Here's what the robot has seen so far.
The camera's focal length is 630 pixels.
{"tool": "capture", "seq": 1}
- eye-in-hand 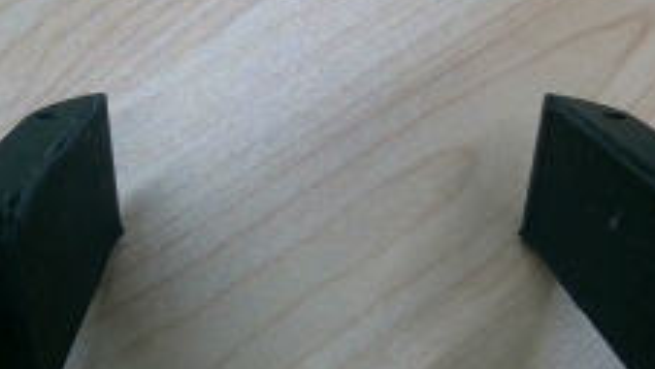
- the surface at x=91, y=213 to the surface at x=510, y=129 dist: 2.9 in
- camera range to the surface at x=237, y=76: 4.5 in
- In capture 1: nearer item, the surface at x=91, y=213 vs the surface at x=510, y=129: the surface at x=91, y=213
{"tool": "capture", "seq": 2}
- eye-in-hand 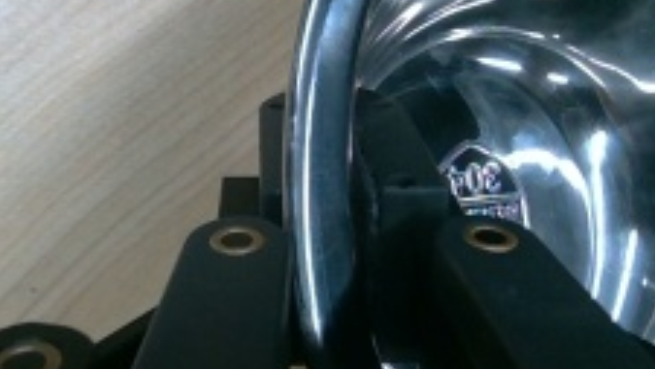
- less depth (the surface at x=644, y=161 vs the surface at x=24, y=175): the surface at x=24, y=175
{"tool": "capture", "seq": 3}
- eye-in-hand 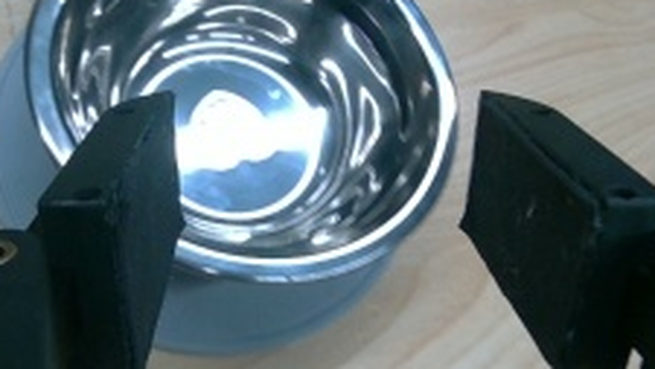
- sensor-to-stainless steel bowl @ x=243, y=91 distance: 9.6 in
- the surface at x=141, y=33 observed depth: 8.8 in
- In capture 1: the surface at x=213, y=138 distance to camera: 4.3 in
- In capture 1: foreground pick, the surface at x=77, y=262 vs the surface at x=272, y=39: the surface at x=77, y=262
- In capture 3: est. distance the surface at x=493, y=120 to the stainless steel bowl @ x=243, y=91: 6.0 in
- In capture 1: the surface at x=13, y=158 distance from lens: 2.8 in
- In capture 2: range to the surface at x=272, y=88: 5.4 in
